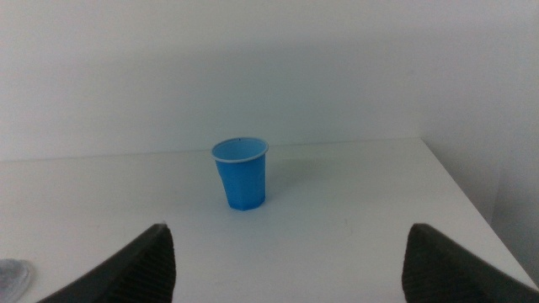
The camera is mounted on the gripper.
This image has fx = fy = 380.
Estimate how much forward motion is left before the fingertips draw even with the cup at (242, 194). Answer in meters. 0.322 m.
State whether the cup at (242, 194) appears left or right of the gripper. I'm going with left.
